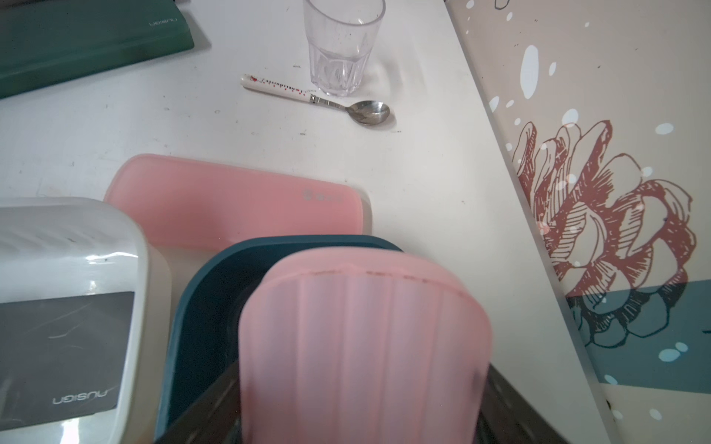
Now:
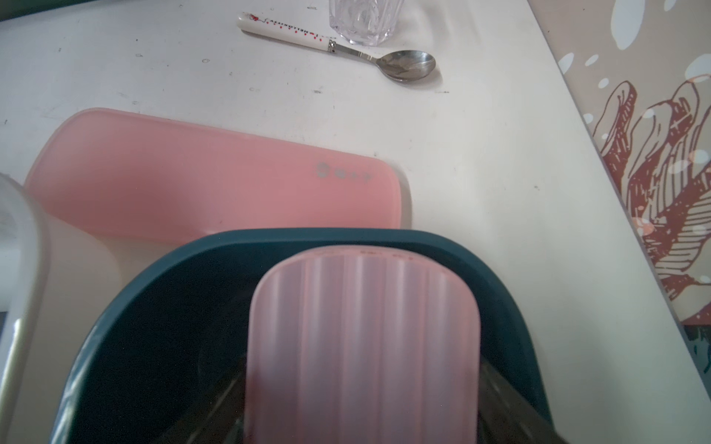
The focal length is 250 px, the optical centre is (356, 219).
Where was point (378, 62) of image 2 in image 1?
[347, 110]
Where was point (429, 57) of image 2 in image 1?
[384, 106]
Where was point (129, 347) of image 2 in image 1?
[201, 306]
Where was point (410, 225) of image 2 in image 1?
[370, 232]
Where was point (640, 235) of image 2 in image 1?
[541, 234]
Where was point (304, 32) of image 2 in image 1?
[292, 89]
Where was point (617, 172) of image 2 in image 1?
[527, 188]
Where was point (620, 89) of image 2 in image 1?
[527, 127]
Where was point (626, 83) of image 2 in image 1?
[530, 123]
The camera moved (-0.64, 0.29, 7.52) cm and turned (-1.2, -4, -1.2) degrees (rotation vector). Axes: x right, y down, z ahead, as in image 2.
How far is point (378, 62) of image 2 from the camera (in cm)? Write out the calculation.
Same point in image 1: (347, 110)
Lens distortion: small, but non-square pixels can throw off triangulation
Depth ≈ 22.9 cm
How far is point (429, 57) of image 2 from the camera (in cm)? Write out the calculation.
Same point in image 1: (384, 106)
Lens distortion: small, but non-square pixels can throw off triangulation
Depth ≈ 22.7 cm
